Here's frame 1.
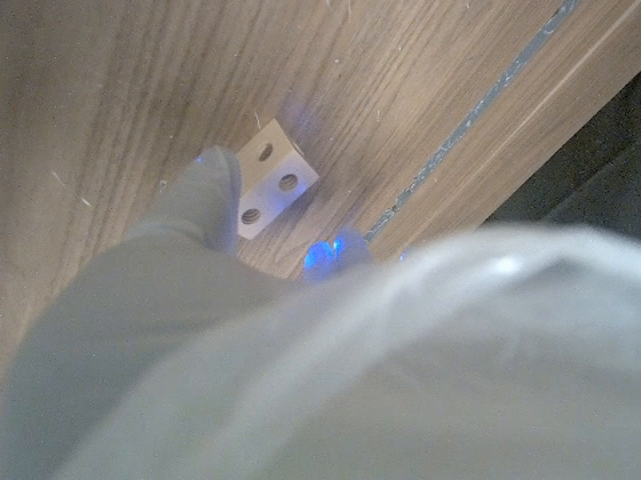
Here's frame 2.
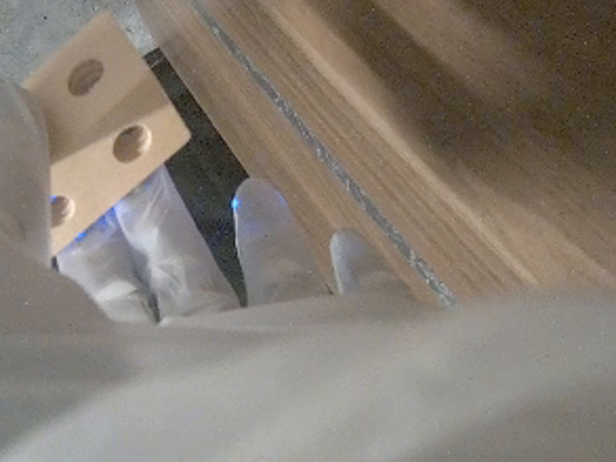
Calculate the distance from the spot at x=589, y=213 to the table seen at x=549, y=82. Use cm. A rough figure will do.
Estimated: 4cm.
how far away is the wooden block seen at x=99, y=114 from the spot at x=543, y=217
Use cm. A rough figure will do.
They're about 16cm apart.
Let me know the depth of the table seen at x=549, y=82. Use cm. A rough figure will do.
I'd say 16cm.
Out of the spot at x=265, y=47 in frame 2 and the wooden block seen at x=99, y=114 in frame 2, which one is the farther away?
The spot at x=265, y=47 in frame 2.
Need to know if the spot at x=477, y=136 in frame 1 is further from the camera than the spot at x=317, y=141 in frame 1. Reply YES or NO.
YES
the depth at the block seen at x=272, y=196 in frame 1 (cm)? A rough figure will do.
Roughly 18cm.
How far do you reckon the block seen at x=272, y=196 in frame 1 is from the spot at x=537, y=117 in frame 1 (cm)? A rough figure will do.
~33cm
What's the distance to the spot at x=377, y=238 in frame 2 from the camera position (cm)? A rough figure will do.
I'd say 35cm.
